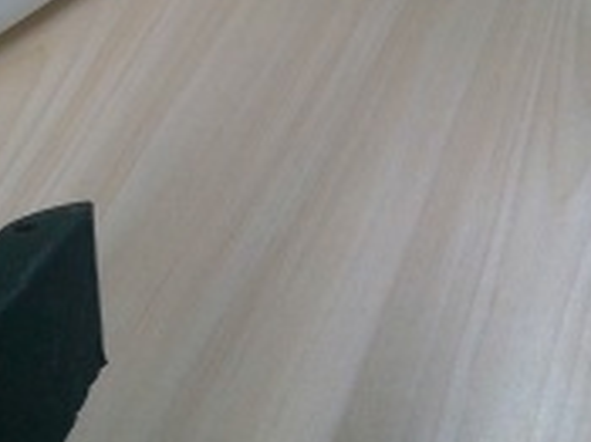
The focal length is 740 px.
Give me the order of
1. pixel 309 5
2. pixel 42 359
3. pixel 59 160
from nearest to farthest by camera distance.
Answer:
pixel 42 359 → pixel 59 160 → pixel 309 5

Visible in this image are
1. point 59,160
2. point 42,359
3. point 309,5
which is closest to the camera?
point 42,359

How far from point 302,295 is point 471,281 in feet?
0.153

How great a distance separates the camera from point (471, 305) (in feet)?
0.654

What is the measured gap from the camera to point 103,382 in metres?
0.186

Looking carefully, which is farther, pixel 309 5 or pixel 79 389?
pixel 309 5

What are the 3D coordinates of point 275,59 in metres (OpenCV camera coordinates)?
(-0.007, -0.052, 0.235)

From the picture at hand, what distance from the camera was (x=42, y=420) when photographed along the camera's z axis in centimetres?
8.0

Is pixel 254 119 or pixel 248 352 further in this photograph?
pixel 254 119

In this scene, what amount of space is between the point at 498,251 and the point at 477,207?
14 millimetres

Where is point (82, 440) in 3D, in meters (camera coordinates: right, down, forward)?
(-0.052, 0.053, 0.179)

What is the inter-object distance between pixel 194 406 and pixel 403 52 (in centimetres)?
13.0

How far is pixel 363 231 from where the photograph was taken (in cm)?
20.8

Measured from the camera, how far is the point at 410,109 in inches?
8.97

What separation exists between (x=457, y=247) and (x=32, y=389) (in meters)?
0.149

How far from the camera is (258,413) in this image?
18.4 centimetres

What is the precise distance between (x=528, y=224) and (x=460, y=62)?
0.197 ft

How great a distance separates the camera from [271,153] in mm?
219

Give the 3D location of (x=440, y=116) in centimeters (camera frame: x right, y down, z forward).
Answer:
(4.5, -3.3, 22.7)

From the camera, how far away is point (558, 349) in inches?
7.66

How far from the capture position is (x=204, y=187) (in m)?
0.213

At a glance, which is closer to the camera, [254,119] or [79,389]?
[79,389]

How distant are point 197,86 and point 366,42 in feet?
0.189
